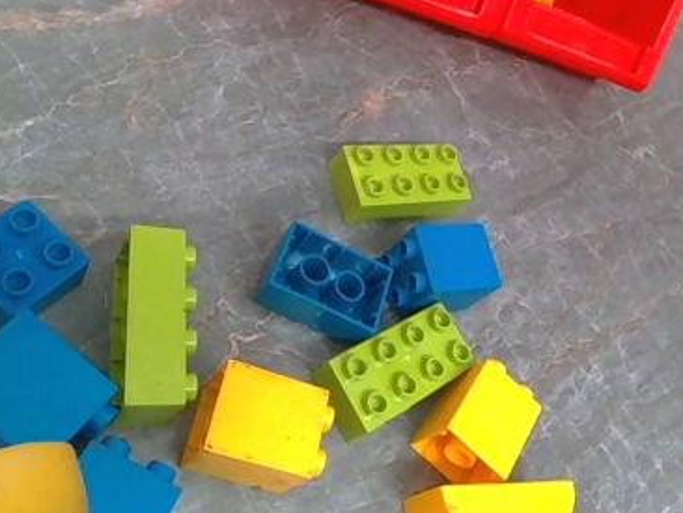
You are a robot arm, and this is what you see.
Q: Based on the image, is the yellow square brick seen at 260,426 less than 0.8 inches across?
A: no
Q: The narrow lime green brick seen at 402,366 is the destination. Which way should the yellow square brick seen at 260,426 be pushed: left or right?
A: right
